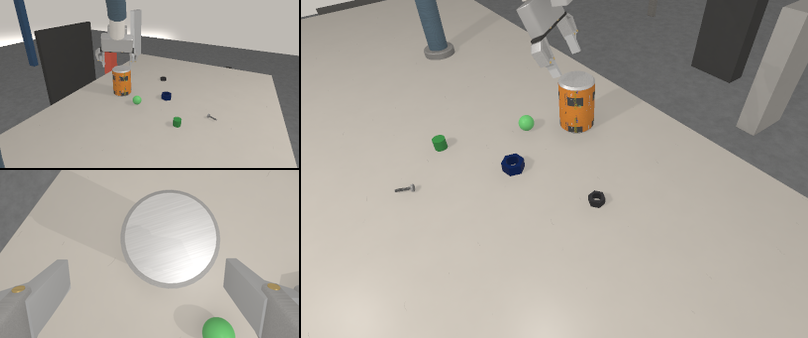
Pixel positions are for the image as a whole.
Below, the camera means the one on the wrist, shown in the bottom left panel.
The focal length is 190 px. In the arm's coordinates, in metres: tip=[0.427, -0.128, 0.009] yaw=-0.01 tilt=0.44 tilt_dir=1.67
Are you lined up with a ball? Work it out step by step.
Ball: at (218, 332)
Spot straight below the gripper: (149, 272)
Offset right in the image ≈ 0.067 m
Offset up in the image ≈ -0.063 m
Image right, in the arm's axes = (cos(yaw), sin(yaw)) = (cos(-0.01), sin(-0.01)) = (1.000, -0.010)
Image up, in the arm's axes = (-sin(yaw), cos(yaw)) = (0.010, 1.000)
Move = offset right · image right + offset up · image up = 0.067 · (1.000, -0.010) + (-0.063) · (0.010, 1.000) = (0.066, -0.064) m
Target = tip + move = (0.427, -0.128) + (0.066, -0.064) = (0.493, -0.192) m
Distance to move = √(0.066² + (-0.064)²) = 0.092 m
Lined up (within 0.02 m)? 0.092 ≥ 0.02, so no
